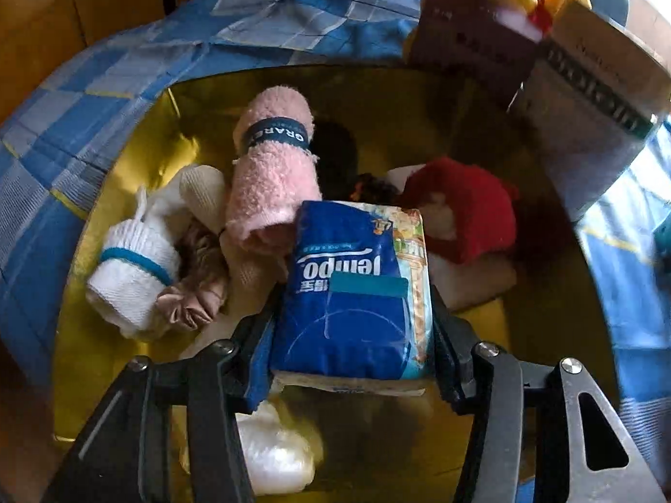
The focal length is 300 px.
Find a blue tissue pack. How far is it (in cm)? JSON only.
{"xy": [355, 316], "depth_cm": 8.8}
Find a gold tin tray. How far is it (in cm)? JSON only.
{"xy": [386, 449], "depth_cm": 11.4}
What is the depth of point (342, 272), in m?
0.099
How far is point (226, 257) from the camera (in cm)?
12.9
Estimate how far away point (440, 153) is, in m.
0.242
